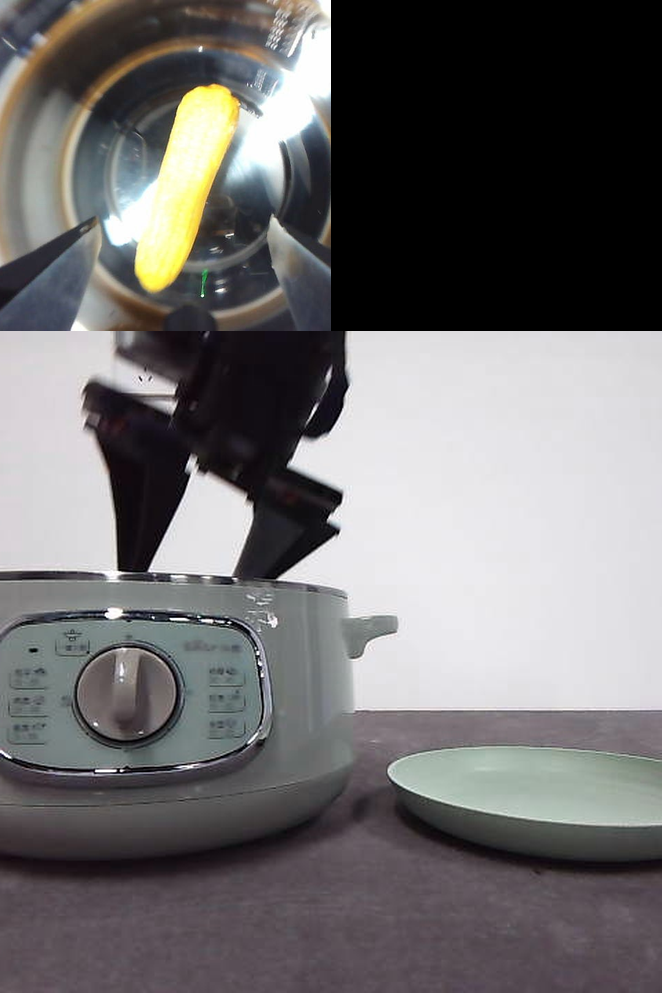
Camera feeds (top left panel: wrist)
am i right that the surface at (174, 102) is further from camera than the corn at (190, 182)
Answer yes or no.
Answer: yes
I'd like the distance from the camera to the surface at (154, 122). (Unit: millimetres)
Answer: about 254 mm
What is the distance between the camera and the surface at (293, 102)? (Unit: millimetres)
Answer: about 215 mm
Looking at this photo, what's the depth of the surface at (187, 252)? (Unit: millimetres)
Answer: about 180 mm
